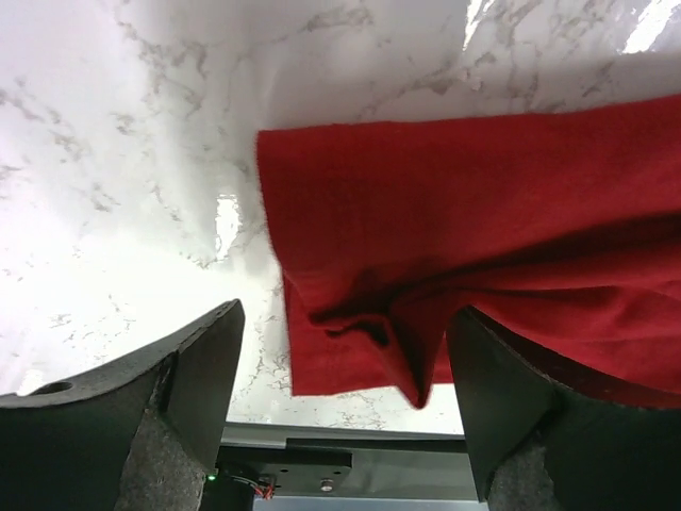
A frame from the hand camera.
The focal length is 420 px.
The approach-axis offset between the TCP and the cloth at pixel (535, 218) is 1.3 centimetres.
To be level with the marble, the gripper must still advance 2.3 centimetres.
